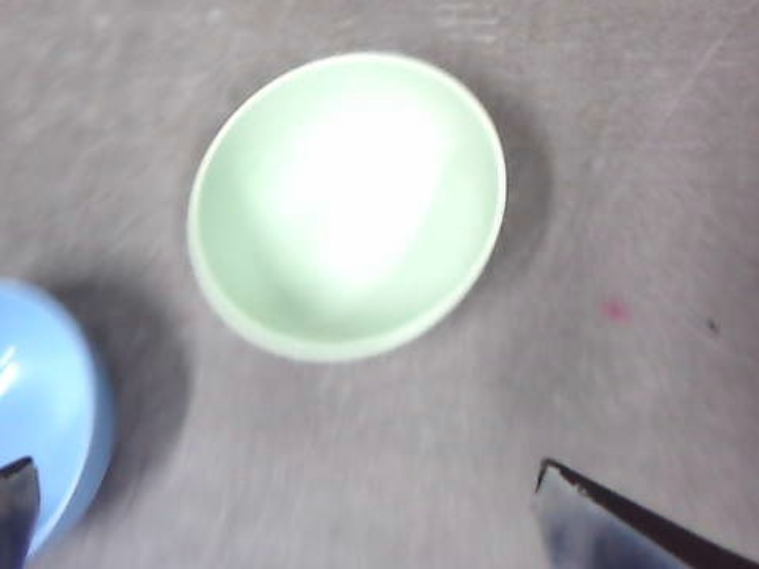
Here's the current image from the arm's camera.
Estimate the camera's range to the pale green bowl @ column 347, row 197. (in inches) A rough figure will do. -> ~14 in.
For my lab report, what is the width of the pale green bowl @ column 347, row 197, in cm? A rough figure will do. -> ~13 cm.
